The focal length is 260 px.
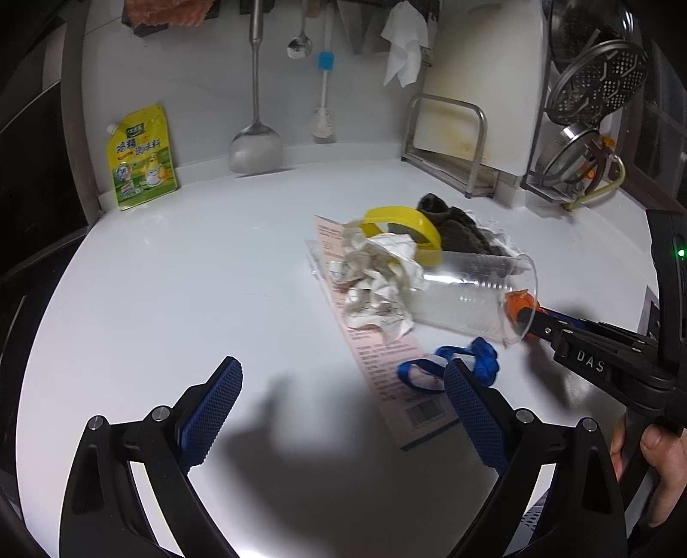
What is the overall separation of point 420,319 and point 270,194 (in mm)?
289

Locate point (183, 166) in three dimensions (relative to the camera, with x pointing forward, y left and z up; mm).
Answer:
(385, 297, 223)

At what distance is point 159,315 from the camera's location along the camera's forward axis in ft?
0.61

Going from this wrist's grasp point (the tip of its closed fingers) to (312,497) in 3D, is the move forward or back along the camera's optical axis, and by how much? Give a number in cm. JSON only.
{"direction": "back", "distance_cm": 2.6}

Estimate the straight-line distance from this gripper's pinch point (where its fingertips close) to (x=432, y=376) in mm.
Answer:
59

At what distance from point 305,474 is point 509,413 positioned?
0.350 ft

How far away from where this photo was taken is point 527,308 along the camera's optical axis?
0.18 meters

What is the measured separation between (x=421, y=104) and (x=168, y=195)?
0.54 metres

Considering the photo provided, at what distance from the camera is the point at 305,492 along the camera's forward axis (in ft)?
0.35

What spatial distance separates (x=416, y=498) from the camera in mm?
104

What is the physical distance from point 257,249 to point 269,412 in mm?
170

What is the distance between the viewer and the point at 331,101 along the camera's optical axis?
1.387ft

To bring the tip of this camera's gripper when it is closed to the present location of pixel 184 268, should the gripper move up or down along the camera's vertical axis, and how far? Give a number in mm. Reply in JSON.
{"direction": "up", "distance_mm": 53}

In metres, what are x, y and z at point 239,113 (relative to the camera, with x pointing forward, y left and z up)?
(0.372, 0.188, 0.312)

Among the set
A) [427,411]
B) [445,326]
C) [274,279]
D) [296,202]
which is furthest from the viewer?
[296,202]

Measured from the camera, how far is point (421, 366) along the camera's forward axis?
14.6 cm

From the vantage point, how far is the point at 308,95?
397 millimetres

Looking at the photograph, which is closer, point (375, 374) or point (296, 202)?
point (375, 374)

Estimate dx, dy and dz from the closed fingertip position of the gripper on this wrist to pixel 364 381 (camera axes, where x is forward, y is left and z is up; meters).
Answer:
(0.029, -0.013, -0.025)

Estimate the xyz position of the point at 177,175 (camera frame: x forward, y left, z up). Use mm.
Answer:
(388, 310, 209)

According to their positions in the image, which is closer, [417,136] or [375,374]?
[375,374]

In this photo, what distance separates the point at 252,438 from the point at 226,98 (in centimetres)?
49.7

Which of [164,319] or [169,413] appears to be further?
[164,319]

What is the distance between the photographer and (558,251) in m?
0.31

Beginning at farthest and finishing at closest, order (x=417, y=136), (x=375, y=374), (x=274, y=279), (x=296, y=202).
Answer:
1. (x=417, y=136)
2. (x=296, y=202)
3. (x=274, y=279)
4. (x=375, y=374)

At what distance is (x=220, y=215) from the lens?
1.035 feet

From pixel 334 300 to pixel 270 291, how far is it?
0.06 metres
